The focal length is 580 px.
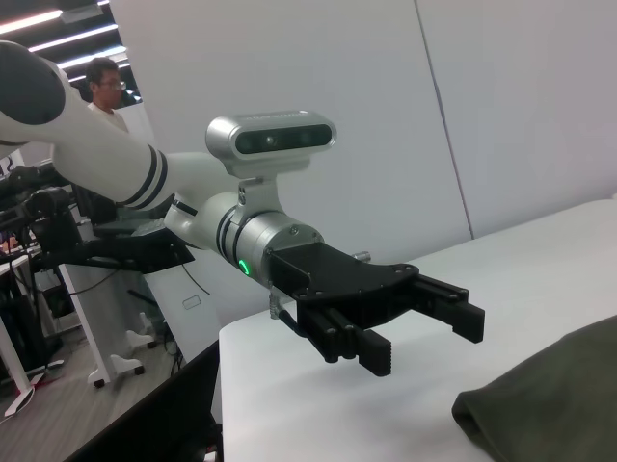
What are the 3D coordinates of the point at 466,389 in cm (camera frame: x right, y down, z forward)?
(11.6, 12.0, 44.9)

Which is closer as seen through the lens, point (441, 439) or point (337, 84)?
point (441, 439)

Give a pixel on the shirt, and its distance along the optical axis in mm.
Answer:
(555, 404), 379 mm

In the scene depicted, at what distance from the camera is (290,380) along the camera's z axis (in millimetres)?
555

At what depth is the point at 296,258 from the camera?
0.47m

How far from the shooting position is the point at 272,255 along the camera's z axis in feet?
1.62

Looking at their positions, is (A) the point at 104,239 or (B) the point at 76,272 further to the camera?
(B) the point at 76,272

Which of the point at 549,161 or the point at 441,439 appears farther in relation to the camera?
the point at 549,161

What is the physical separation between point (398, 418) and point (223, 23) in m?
0.56

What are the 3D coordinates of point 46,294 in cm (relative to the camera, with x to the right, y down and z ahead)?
(-206.7, 47.3, 455.4)

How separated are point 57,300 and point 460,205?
4.39m

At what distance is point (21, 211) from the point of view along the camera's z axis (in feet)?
4.69

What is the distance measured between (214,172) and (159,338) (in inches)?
120.53

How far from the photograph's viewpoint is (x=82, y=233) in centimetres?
176.1

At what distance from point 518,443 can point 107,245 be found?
4.599ft

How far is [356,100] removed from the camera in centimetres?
81.2

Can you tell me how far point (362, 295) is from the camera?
0.39m

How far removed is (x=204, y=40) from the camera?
76.1cm
